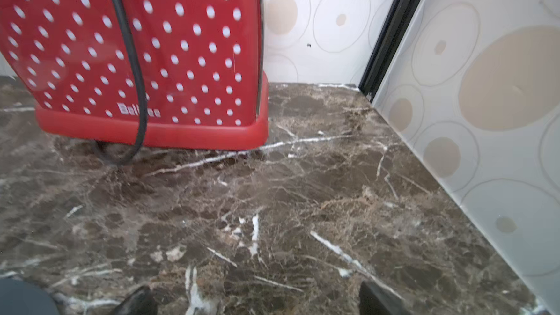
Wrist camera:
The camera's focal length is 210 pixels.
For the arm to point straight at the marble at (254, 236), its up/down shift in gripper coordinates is 5 cm down.
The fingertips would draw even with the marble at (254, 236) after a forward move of 9 cm.
